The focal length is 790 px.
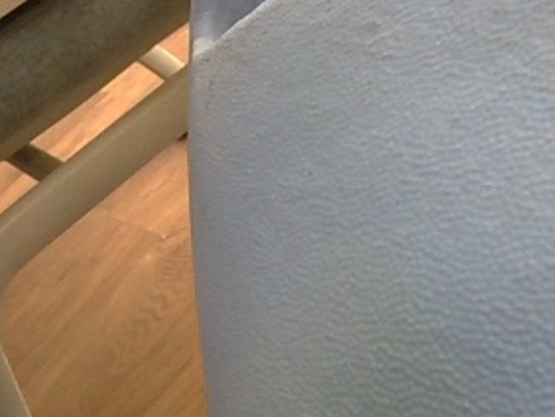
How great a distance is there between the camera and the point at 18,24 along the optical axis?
0.409 metres

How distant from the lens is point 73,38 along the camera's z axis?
41.8cm

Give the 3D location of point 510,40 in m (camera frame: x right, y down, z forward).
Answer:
(0.018, -0.013, 0.067)

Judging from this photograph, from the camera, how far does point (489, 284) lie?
6.5cm

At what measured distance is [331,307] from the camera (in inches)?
2.76

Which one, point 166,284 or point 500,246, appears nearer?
point 500,246

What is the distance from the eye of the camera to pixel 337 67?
0.073m

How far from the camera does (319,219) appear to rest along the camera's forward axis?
0.234ft

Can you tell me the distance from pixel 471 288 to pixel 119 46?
15.54 inches

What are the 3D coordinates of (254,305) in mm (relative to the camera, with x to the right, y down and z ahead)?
(-2, 9, 75)

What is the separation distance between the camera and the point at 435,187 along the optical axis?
0.067 meters

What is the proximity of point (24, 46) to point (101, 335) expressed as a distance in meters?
0.513

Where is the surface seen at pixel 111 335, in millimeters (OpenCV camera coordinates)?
(-186, 142, 860)

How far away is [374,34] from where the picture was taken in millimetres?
72

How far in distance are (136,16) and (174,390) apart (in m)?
0.443

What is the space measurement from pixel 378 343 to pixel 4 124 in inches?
14.99

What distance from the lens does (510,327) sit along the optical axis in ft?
0.210

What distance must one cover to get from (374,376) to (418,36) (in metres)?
0.029
